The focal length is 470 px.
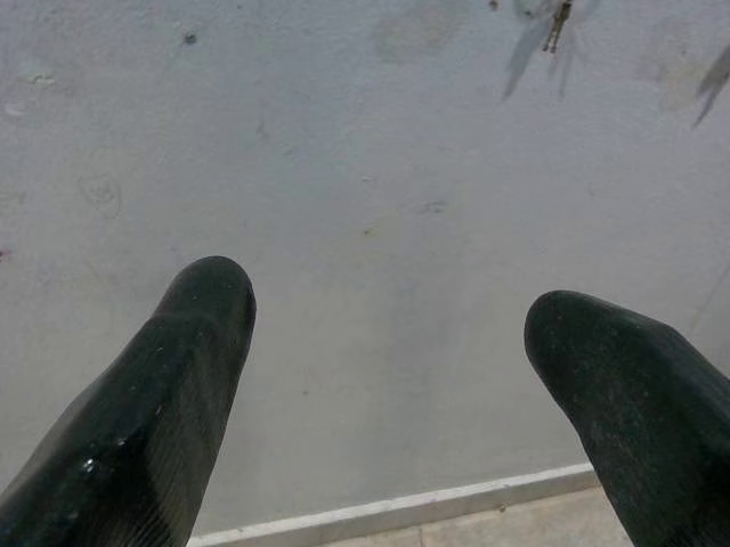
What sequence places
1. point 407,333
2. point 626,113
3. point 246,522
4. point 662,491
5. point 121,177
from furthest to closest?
point 246,522, point 407,333, point 626,113, point 121,177, point 662,491

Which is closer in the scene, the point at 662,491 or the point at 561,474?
the point at 662,491

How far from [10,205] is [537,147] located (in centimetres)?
47.5

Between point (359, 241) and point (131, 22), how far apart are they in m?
0.263

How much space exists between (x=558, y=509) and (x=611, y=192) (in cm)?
70.2

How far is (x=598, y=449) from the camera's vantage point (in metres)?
0.081

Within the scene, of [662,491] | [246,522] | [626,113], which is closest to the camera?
[662,491]

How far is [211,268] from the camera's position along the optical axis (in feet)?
0.315

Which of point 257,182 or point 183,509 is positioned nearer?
point 183,509

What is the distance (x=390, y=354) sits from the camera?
23.16 inches

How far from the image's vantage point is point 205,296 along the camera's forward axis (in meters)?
0.083

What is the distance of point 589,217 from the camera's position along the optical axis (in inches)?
20.82

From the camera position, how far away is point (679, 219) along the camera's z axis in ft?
1.858

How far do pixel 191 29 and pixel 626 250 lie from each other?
53.2 centimetres

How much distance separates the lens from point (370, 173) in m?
0.437

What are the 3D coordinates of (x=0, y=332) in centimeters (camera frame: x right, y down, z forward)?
(-35.4, 5.8, 44.5)

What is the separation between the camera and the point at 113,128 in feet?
1.189

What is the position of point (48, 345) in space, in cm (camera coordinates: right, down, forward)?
(-32.3, 7.4, 46.6)

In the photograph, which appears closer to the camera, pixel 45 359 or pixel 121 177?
pixel 121 177

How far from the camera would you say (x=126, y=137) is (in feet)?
1.208

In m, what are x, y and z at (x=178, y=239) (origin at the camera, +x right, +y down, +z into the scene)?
(-0.176, -0.030, 0.431)

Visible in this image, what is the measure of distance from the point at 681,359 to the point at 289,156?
0.377 meters

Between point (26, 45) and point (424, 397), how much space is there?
0.571 m
